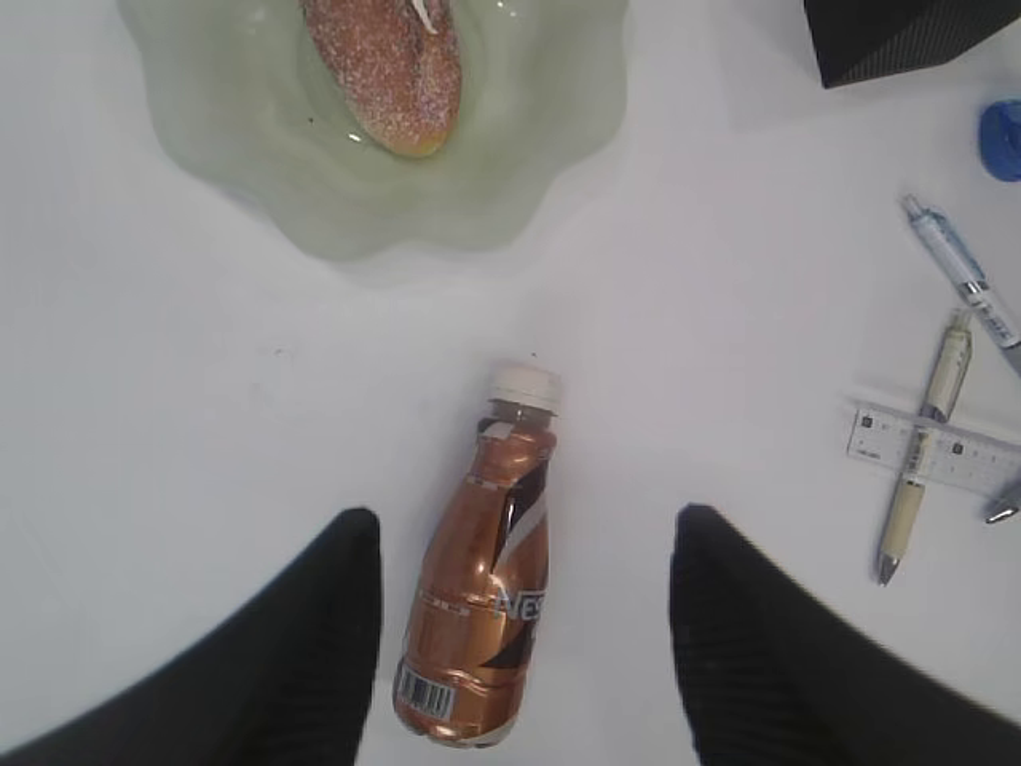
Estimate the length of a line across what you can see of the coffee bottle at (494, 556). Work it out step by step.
Physical span ~ 5.4 cm
Edges: (430, 541), (548, 570)
Span in the image = sqrt((548 - 430)**2 + (570 - 541)**2) = 122 px
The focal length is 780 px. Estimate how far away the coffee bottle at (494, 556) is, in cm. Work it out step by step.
Distance from the camera = focal length * physical span / span in the image = 780 * 5.4 / 122 = 34.5 cm
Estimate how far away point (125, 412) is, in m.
0.376
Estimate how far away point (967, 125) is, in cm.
41.6
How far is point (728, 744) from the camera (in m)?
0.095
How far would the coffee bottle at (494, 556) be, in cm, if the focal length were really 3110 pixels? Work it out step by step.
Distance from the camera = focal length * physical span / span in the image = 3110 * 5.4 / 122 = 137.7 cm
